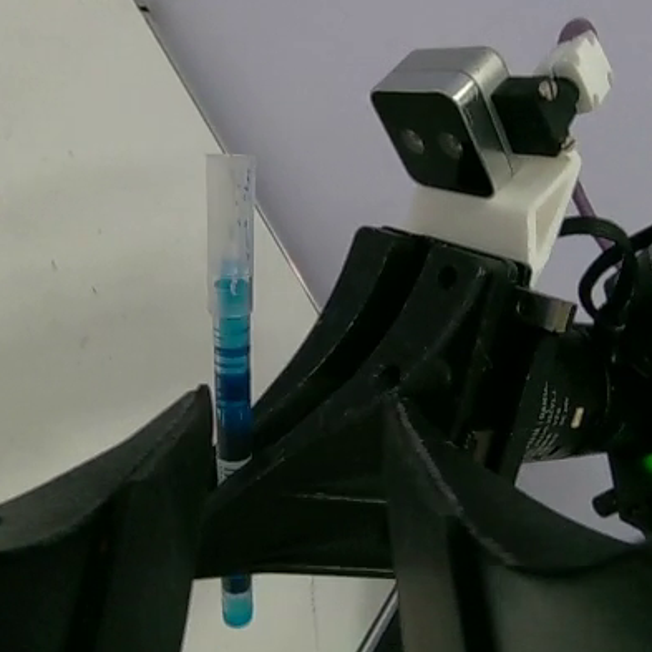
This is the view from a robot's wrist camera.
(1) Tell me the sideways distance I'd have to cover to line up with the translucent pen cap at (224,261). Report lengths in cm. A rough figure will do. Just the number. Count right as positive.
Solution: -2
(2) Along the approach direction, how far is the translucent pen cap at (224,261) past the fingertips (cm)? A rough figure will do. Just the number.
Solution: 3
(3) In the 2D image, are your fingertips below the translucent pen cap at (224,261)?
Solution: yes
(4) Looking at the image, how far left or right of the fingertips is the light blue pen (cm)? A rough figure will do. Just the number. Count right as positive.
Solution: -2
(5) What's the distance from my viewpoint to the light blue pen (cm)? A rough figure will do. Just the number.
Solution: 18
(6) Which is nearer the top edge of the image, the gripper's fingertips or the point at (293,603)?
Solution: the gripper's fingertips
